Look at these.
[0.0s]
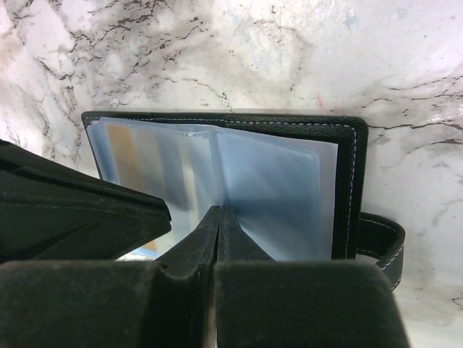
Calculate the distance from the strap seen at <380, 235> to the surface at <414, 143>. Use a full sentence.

In the real scene, the strap seen at <380, 235> and the surface at <414, 143> are separated by 3.9 cm, point to point.

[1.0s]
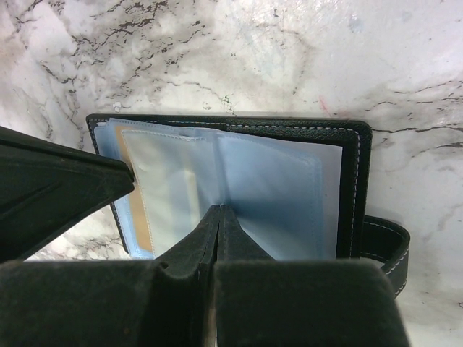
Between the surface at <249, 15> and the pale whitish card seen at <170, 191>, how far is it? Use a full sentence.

Taking depth into account, the pale whitish card seen at <170, 191> and the surface at <249, 15> are 9.5 cm apart.

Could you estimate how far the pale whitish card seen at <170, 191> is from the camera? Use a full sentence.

The pale whitish card seen at <170, 191> appears at a camera distance of 15.6 cm.

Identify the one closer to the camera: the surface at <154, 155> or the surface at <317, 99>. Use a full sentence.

Of the two, the surface at <154, 155> and the surface at <317, 99>, the one nearest the camera is the surface at <317, 99>.

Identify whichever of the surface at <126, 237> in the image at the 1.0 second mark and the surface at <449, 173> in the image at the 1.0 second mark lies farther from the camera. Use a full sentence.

Comparing how far the surface at <126, 237> in the image at the 1.0 second mark and the surface at <449, 173> in the image at the 1.0 second mark are from the camera, the farther is the surface at <126, 237> in the image at the 1.0 second mark.

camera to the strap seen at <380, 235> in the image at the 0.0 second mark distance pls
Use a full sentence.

The camera sees the strap seen at <380, 235> in the image at the 0.0 second mark at a depth of 11.5 cm.

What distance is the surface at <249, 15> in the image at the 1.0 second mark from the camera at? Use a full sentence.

The surface at <249, 15> in the image at the 1.0 second mark lies at roughly 10.3 cm from the camera.

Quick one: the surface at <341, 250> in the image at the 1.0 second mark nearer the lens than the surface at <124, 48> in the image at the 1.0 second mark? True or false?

true

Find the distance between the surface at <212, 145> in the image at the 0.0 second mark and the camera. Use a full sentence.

The depth of the surface at <212, 145> in the image at the 0.0 second mark is 13.0 cm.

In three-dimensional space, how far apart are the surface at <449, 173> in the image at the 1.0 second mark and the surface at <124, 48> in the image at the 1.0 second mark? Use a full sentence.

Measured in 3D, the distance from the surface at <449, 173> in the image at the 1.0 second mark to the surface at <124, 48> in the image at the 1.0 second mark is 14.7 cm.

